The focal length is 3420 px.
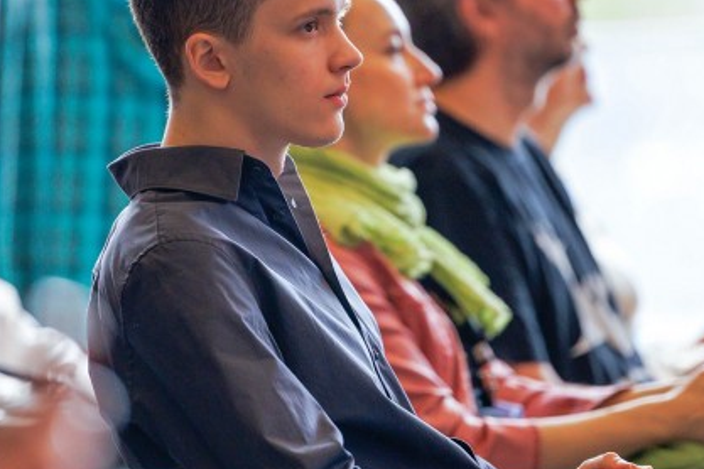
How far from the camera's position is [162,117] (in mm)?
6774

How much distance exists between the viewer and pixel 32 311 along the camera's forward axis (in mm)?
6672

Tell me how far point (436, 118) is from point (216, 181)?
2.07 meters

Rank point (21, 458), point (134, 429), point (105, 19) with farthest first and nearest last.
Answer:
point (105, 19)
point (134, 429)
point (21, 458)

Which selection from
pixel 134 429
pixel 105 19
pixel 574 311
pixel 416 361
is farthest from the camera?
pixel 105 19

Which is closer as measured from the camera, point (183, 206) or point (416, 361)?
point (183, 206)

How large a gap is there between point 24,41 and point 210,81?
3.52 m

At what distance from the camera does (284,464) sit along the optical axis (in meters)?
3.02

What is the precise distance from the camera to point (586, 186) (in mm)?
9814

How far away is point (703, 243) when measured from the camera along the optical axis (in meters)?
9.91

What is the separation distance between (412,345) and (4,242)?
2873mm

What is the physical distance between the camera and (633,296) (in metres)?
5.97

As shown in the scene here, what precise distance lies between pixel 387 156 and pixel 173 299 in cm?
187

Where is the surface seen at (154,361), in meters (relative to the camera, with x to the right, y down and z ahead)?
(-0.18, 0.12, 3.10)

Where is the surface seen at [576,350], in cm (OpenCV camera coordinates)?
(35, 18, 528)

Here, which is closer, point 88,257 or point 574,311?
point 574,311

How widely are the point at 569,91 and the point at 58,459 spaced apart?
13.0 feet

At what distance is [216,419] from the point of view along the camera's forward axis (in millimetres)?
3053

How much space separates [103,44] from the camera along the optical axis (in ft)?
22.1

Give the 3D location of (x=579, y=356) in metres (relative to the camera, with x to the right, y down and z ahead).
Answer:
(0.35, 0.19, 5.28)

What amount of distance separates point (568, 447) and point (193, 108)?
0.98m

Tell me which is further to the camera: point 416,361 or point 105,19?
point 105,19

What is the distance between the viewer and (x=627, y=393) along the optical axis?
15.1ft
